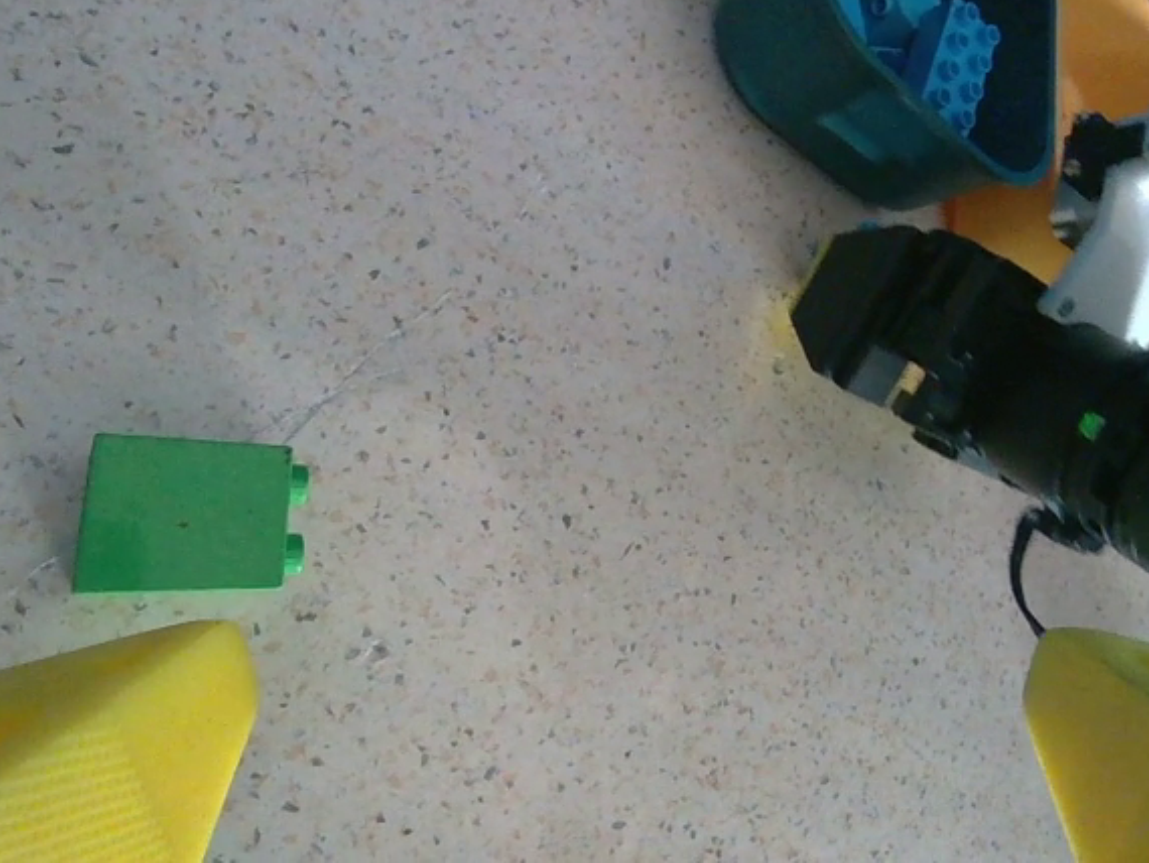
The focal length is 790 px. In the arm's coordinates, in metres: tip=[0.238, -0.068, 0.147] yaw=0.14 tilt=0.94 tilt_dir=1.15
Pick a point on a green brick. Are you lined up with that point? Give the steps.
Green brick: pixel (180, 515)
Going straight down, the gripper lands at: (323, 631)
Gap right in the image ≈ -0.040 m
Gap up in the image ≈ 0.024 m
Image right, in the arm's axes = (cos(yaw), sin(yaw)) = (cos(0.14), sin(0.14)) = (0.990, 0.140)
Image up, in the arm's axes = (-sin(yaw), cos(yaw)) = (-0.140, 0.990)
Move = gap right · image right + gap up · image up = -0.040 · (0.990, 0.140) + 0.024 · (-0.140, 0.990) = (-0.043, 0.018) m
Target = tip + move = (0.238, -0.068) + (-0.043, 0.018) = (0.195, -0.050) m
Distance to move = √((-0.043)² + 0.018²) = 0.047 m
Lined up (within 0.02 m)? 0.047 ≥ 0.02, so no
